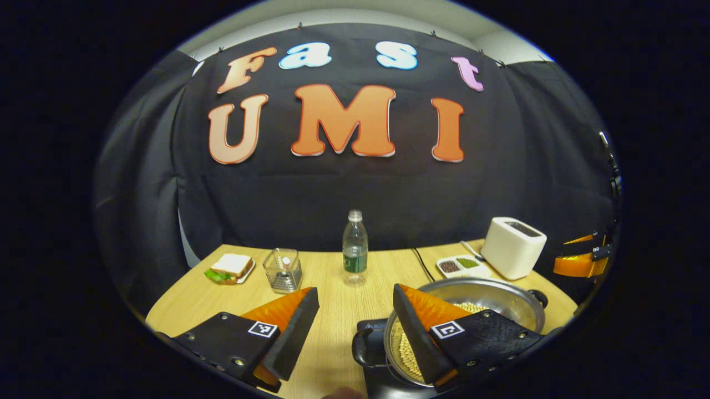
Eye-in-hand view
the plate at (244, 277) vs pixel (256, 141) nearer = plate at (244, 277)
pixel (404, 172) to pixel (321, 302) depth separation (cm) = 31.5
distance camera to pixel (268, 83) (cm) = 44.9
